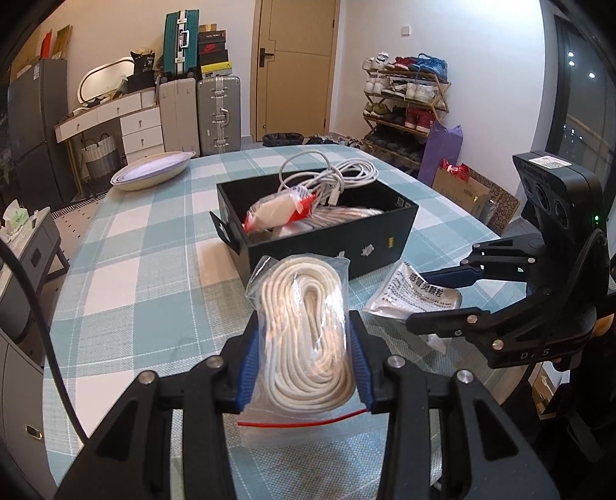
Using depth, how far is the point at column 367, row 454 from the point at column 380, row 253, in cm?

~18.6 cm

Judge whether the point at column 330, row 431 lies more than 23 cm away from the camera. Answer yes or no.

No

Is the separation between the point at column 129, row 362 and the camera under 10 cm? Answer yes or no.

No

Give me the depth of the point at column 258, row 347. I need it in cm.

~10.1 cm

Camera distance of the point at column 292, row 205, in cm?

~18.0 cm

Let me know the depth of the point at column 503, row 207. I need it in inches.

~41.7 in

